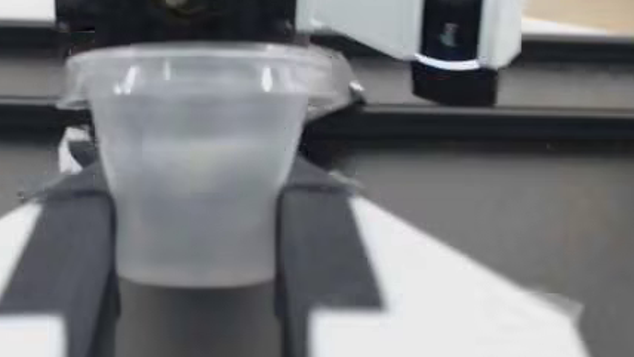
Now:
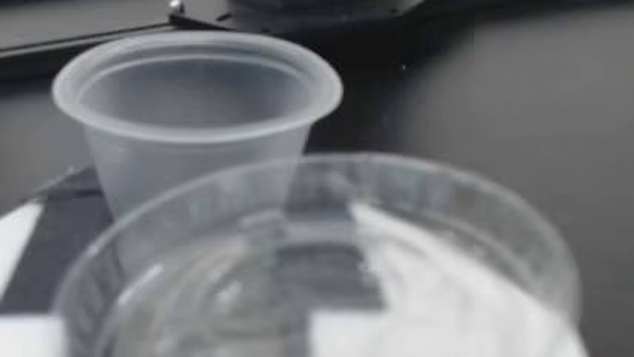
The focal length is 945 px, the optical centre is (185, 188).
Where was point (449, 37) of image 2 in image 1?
[332, 157]
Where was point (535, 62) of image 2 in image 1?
[409, 193]
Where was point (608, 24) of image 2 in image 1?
[477, 170]
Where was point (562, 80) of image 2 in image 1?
[432, 213]
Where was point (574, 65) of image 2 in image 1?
[444, 202]
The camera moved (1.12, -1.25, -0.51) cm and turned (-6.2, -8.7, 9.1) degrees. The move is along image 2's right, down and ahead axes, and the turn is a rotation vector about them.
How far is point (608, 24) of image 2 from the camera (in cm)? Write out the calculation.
In image 1: (477, 170)
Lens distortion: small
With the camera's turn undone = (477, 170) rotated by (6.2, 8.7, -9.1) degrees = (631, 2)
Shift in x = 631 - 608 = 23 px
Pixels from centre = 631 - 185 = 446 px
Depth = (focal length * move right - pixels from centre * move ahead) / shift = (945 * 1.12 - 446 * (-0.51)) / 23 = (1058.4 - (-227.46)) / 23 = 1285.86 / 23 = 55.9 cm
